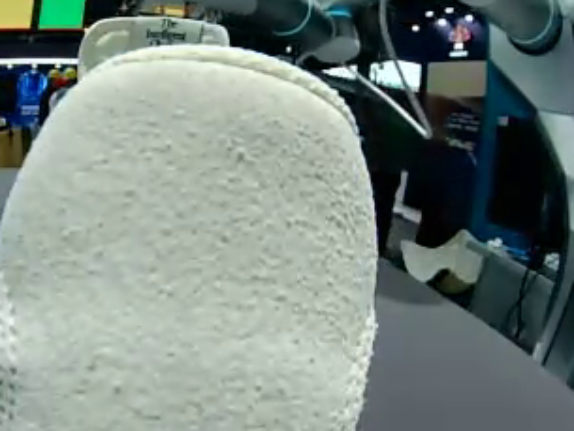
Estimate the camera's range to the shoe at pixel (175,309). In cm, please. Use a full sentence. Relative to the camera, the shoe at pixel (175,309) sits at a depth of 4.8 cm.
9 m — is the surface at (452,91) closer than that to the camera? Yes
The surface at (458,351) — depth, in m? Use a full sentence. Seen from the camera, the surface at (458,351) lies at a depth of 0.283 m.
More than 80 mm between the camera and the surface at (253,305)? No
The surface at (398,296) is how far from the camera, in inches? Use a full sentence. From the viewpoint of this photo, the surface at (398,296) is 15.0 in away.
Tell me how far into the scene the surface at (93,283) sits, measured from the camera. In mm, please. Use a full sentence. The range from the camera to the surface at (93,283) is 45 mm.
